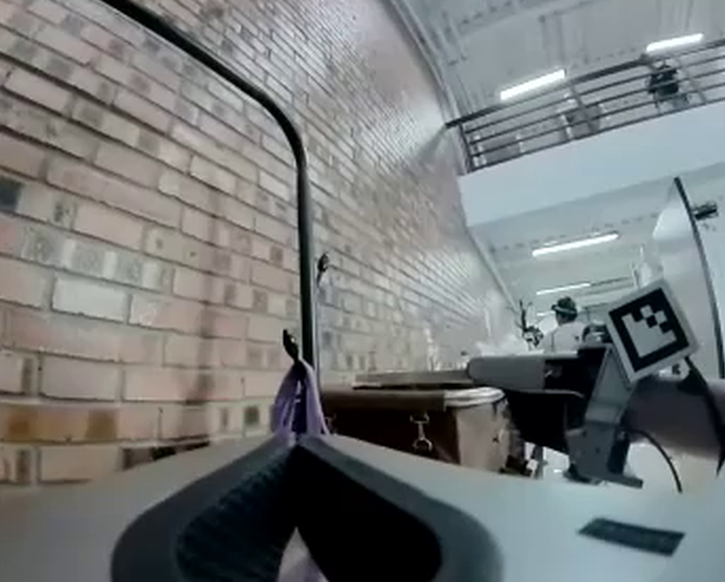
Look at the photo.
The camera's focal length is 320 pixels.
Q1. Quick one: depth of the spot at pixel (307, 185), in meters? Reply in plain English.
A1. Around 0.522 metres.

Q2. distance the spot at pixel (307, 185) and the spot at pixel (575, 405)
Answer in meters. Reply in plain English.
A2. Straight line: 0.476 metres.

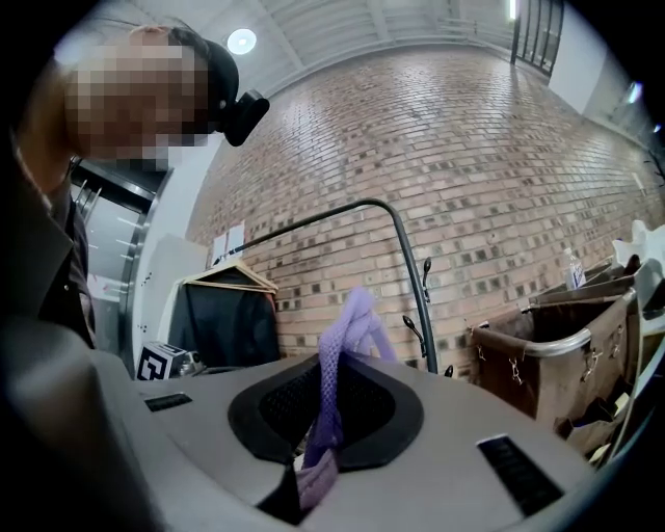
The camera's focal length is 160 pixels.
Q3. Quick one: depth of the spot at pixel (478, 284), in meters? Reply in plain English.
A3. Around 0.484 metres.

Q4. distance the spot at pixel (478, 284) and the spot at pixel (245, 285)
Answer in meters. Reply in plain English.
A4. Straight line: 1.041 metres.

